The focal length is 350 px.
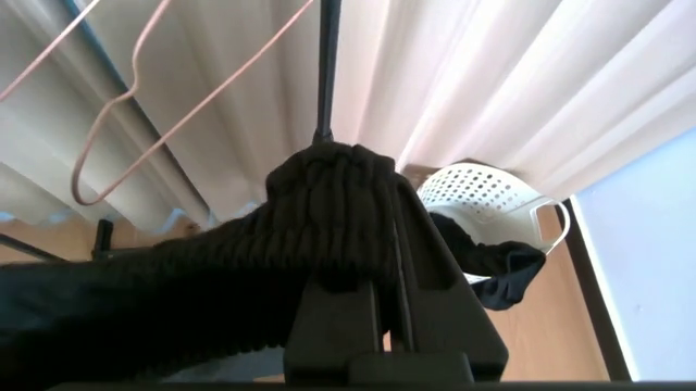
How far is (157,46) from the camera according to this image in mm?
602

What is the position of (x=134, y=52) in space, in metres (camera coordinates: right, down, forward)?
(-0.348, -0.235, 0.578)

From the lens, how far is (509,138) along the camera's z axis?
1008mm

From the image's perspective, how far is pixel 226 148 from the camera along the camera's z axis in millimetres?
962

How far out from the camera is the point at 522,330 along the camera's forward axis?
50.60 inches

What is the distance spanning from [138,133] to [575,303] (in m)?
1.570

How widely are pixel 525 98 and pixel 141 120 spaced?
86.6 centimetres

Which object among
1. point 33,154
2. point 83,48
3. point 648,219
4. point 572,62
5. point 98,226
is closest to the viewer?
point 83,48

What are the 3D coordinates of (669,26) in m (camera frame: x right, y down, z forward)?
(0.584, -0.303, 0.627)

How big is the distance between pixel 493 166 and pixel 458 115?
37.3 centimetres

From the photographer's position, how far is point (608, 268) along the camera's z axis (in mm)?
1262

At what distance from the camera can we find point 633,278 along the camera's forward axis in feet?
3.817

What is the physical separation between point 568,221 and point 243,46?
1254 millimetres

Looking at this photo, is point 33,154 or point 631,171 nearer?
point 33,154

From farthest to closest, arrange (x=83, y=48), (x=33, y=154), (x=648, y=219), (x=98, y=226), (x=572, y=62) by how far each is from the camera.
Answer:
(x=98, y=226) → (x=648, y=219) → (x=33, y=154) → (x=572, y=62) → (x=83, y=48)

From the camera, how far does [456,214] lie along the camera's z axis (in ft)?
4.630

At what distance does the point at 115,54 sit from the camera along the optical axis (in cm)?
57.6

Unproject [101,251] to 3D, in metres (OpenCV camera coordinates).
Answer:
(-0.861, 0.201, 1.238)

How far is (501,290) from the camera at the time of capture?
3.338ft

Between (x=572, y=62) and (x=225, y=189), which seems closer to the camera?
(x=572, y=62)

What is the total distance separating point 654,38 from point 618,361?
3.636ft

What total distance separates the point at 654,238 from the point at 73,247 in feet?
6.440

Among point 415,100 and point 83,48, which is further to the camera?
point 415,100
